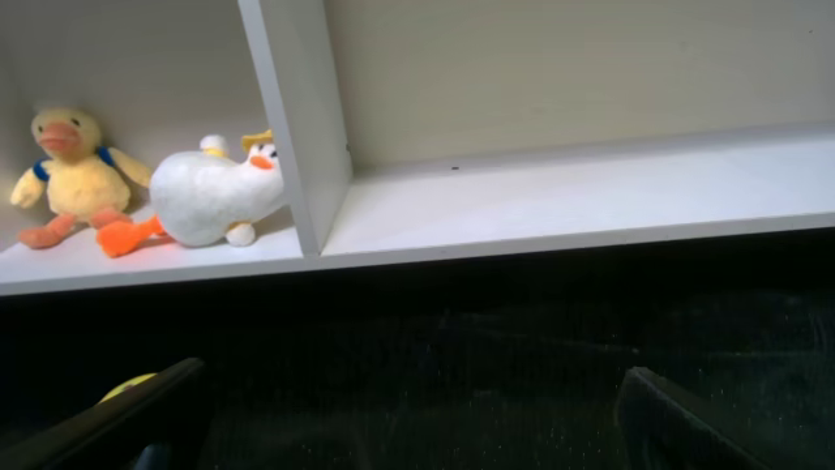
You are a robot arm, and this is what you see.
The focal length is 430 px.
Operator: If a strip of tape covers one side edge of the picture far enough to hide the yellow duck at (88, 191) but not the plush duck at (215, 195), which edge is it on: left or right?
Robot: left
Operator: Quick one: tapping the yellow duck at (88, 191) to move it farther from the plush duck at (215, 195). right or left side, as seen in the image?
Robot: right
